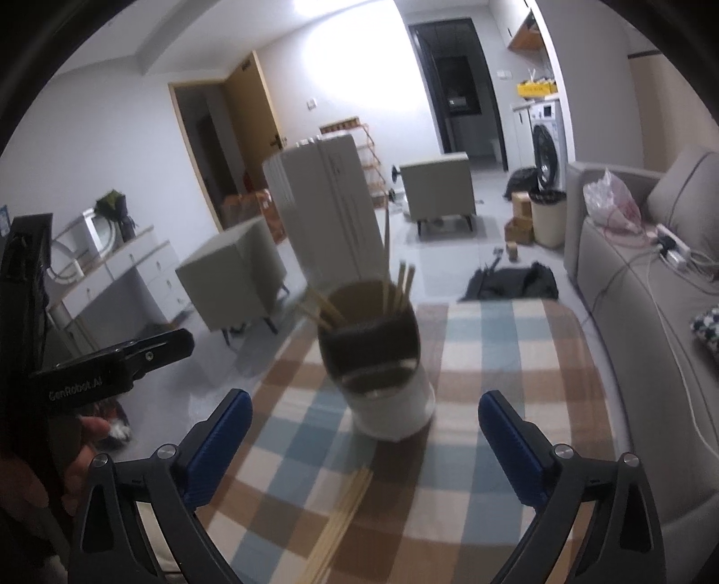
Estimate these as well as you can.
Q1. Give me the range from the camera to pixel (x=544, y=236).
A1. 123.5 cm.

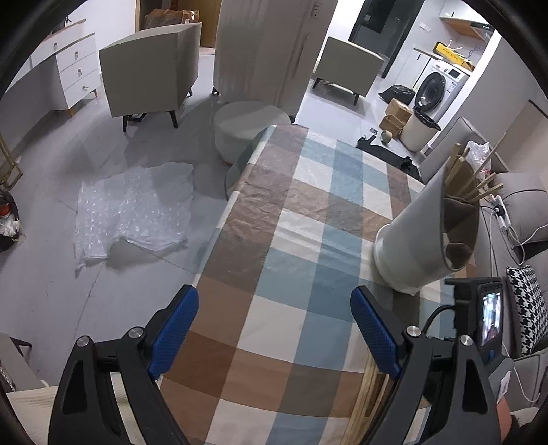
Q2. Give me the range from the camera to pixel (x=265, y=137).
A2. 35.7 cm.

